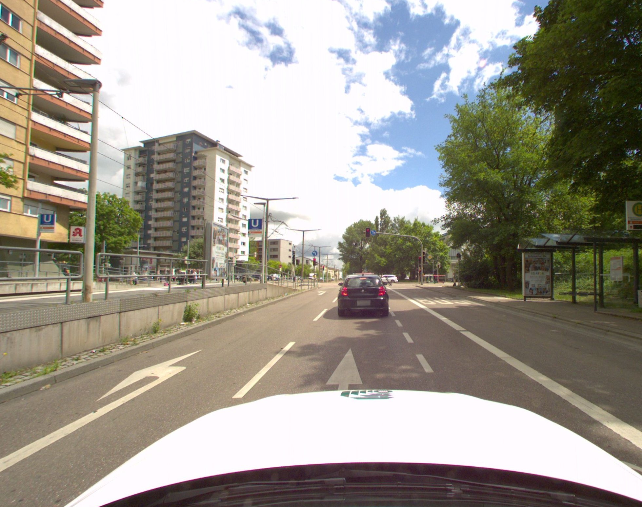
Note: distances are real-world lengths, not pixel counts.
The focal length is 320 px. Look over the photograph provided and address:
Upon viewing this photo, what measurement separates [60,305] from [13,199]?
1170 inches

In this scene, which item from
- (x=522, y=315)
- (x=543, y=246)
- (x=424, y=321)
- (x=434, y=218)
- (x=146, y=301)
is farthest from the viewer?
(x=434, y=218)

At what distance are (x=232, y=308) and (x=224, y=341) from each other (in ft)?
16.5

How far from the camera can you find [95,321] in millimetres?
6347

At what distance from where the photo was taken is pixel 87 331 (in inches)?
243

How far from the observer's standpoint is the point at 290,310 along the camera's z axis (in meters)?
12.5

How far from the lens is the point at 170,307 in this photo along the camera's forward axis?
855 centimetres

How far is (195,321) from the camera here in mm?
9443

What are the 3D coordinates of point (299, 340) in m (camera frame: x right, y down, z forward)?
(-0.42, 1.89, 7.00)

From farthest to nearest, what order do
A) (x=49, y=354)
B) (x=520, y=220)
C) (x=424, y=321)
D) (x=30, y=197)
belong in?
(x=30, y=197) > (x=520, y=220) > (x=424, y=321) > (x=49, y=354)

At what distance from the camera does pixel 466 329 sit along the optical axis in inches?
297

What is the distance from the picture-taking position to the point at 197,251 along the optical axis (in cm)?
7022

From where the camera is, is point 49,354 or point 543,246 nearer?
point 49,354

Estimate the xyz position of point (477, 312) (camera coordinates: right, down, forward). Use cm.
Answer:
(557, 206, 1055)

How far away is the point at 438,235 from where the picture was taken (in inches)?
2399

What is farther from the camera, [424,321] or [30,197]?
[30,197]

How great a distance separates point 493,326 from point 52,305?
9.11 m

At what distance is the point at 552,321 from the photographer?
827 cm

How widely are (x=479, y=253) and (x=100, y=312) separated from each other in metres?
26.2

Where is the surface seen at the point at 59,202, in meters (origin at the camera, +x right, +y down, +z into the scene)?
(-21.94, -4.22, 30.63)

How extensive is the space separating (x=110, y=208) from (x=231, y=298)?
36.2 metres

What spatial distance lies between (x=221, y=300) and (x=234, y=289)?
1.03m

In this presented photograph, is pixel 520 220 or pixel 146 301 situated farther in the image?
pixel 520 220
